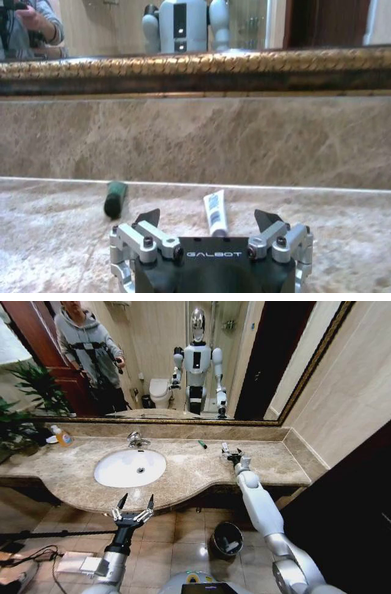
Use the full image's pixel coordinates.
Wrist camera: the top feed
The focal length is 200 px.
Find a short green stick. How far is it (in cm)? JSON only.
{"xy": [115, 197], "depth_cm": 29.5}
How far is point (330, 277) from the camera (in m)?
0.202
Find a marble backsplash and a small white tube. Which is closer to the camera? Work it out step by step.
Marble backsplash: at (195, 140), depth: about 36.6 cm
Small white tube: at (215, 212), depth: about 26.8 cm
Depths: 26.8 < 36.6
Closer: small white tube
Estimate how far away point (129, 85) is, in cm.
35.9
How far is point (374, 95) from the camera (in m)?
0.323
